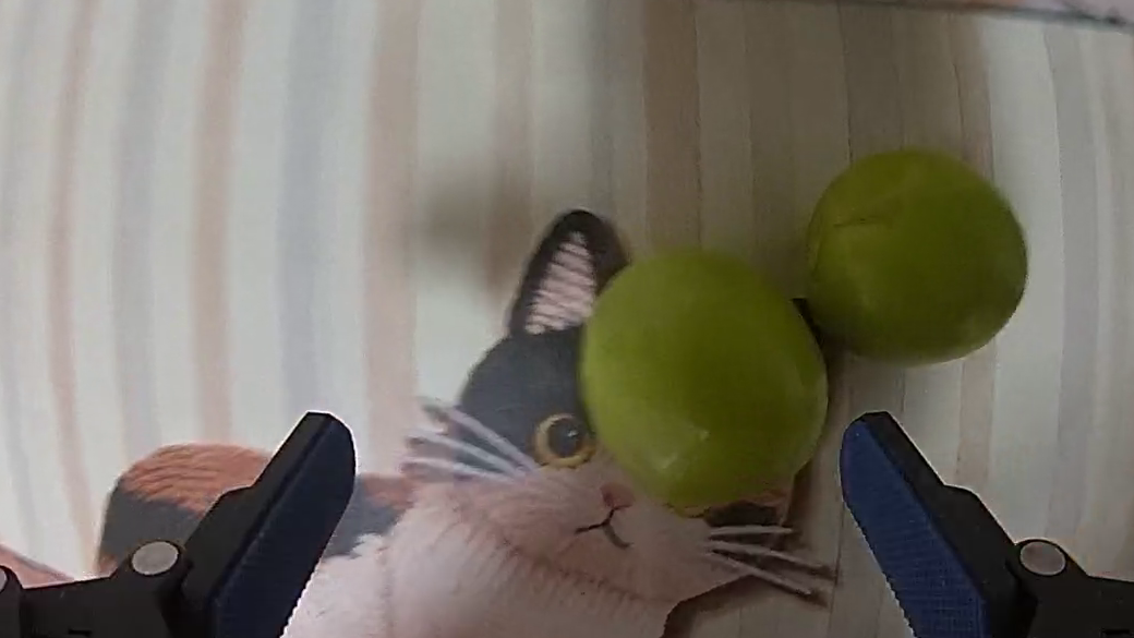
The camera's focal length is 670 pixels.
the green fruit at x=700, y=373_width ... 0.05 m
sensor-to-green fruit at x=700, y=373 distance ... 0.13 m
